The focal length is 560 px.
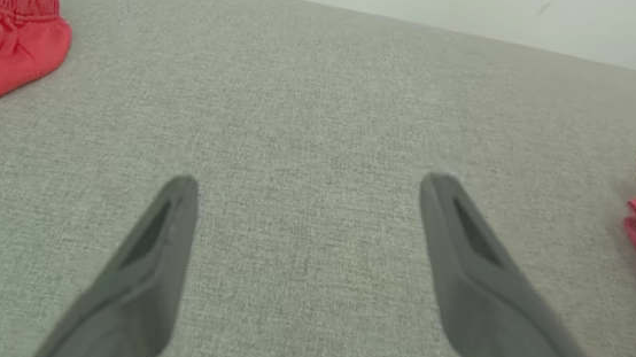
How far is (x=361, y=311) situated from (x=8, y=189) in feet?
0.511

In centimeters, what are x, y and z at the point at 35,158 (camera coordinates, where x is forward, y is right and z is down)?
(24.5, -12.8, -0.9)

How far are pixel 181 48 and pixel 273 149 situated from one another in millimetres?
114

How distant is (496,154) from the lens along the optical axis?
1.009 feet

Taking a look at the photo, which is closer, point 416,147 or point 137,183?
point 137,183

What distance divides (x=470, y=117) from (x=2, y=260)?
0.257 m

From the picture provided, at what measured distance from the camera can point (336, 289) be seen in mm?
221

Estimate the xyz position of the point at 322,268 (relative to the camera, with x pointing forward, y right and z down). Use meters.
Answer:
(0.227, 0.002, 0.037)

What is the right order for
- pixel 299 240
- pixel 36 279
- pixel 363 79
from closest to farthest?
pixel 36 279 < pixel 299 240 < pixel 363 79

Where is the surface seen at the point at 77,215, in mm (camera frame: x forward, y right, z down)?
(226, -99, 15)

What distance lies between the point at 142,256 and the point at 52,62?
25.9 centimetres

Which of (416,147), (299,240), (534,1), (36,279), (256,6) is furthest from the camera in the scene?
(534,1)

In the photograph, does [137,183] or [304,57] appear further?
[304,57]

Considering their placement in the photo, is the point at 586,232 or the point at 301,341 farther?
the point at 586,232

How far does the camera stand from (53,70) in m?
0.301

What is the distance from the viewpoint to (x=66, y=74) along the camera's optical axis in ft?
0.989

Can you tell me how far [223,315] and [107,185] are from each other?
0.271 feet

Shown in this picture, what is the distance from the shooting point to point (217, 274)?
0.711 ft

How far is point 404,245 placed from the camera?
0.244 metres

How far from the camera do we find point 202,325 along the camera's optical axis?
0.658 feet

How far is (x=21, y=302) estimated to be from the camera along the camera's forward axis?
7.68 inches

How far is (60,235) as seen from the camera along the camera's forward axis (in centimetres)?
21.7
